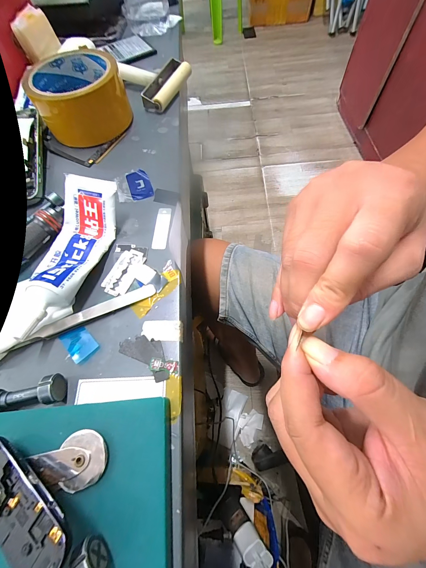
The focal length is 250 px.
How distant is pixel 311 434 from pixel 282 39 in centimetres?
289.0

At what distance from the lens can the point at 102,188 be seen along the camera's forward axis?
0.205 metres

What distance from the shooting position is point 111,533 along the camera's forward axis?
0.401 ft

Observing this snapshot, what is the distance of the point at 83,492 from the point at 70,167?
0.923 feet

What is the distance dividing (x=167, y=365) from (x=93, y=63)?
336mm

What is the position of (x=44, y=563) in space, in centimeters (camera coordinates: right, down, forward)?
(-7.0, 11.7, 10.4)

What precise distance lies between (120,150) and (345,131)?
4.844 feet

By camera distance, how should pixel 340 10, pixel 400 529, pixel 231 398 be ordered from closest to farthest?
pixel 400 529 → pixel 231 398 → pixel 340 10

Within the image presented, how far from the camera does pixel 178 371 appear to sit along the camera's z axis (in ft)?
0.557

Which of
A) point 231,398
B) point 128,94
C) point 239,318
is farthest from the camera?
point 231,398

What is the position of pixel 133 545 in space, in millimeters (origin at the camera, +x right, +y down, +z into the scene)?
(-39, 127, 120)

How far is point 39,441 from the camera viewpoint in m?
0.139

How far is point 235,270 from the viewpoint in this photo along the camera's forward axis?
17.41 inches

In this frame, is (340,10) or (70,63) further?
(340,10)

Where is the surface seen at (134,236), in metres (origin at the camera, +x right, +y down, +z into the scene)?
(-0.070, -0.042, 0.221)

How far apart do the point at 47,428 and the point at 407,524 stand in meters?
0.182

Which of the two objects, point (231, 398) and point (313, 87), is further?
point (313, 87)

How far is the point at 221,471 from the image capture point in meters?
0.618

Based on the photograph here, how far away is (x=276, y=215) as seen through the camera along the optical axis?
3.670 ft

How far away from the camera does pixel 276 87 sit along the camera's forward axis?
1.747 metres

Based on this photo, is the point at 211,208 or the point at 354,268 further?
the point at 211,208

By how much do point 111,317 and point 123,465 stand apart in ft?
0.313

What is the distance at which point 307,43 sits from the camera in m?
2.048
